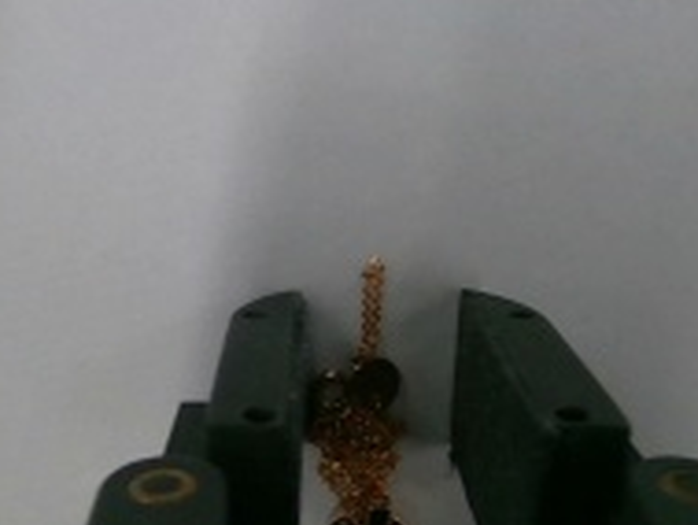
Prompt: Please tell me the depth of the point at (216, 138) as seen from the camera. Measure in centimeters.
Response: Close to 10.1 centimeters.

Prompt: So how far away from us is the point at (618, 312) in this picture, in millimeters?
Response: Roughly 107 millimeters from the viewpoint.

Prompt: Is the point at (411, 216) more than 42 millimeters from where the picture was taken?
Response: Yes

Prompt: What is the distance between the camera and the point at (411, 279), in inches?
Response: The depth is 4.1 inches.

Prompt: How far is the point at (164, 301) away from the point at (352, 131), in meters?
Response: Estimated: 0.033 meters.

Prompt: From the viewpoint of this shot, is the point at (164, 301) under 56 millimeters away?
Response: No

